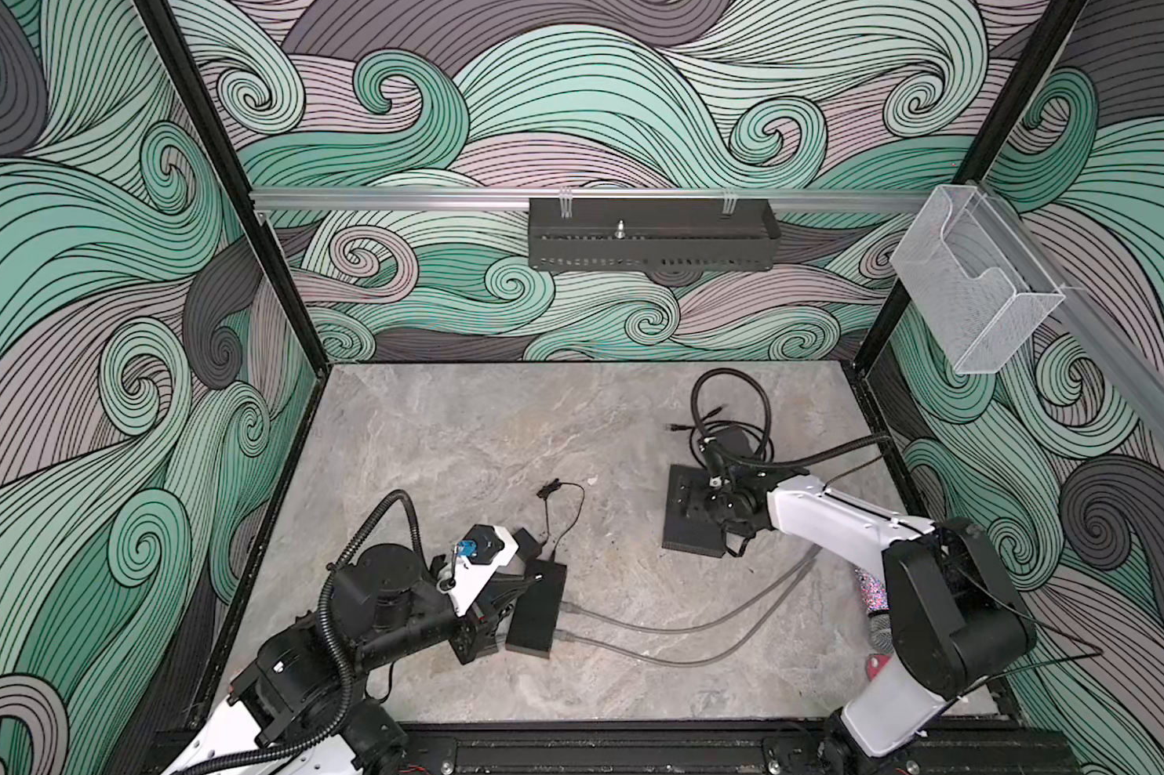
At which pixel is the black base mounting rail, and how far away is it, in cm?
(438, 766), 74.6 cm
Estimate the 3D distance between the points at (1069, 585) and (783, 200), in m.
0.71
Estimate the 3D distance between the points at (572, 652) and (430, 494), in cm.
37.8
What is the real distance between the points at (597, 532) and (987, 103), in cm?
91.3
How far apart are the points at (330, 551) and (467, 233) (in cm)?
61.1
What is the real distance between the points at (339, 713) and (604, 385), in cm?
85.5
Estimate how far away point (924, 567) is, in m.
0.47
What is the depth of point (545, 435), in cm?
112.4
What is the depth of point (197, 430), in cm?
87.5
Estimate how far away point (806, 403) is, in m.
1.19
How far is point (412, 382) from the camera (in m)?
1.22
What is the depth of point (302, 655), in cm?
48.6
